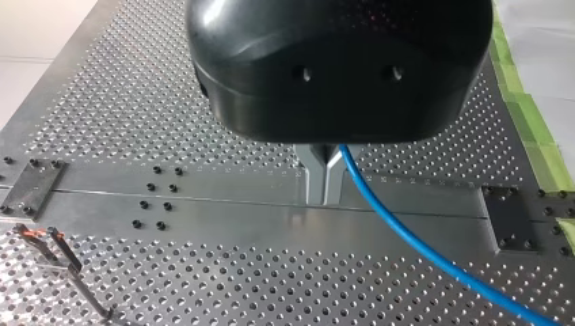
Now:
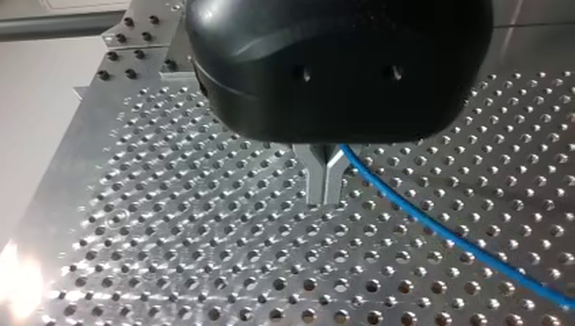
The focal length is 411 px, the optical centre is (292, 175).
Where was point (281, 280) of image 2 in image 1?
out of view
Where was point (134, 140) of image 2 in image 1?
out of view
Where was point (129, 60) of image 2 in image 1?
out of view
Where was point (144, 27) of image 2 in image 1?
out of view
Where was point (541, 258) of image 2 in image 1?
out of view
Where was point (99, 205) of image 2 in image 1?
out of view
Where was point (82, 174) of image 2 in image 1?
out of view
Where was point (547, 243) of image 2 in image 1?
out of view
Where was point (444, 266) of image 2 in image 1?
out of view
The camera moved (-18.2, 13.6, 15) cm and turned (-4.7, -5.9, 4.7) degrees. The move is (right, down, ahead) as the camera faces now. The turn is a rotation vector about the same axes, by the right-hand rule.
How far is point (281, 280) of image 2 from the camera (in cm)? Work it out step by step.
In image 1: out of view, so can't triangulate
Depth ≈ 27.5 cm
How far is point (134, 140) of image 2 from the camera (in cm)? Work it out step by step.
In image 1: out of view, so can't triangulate
Depth ≈ 36.4 cm
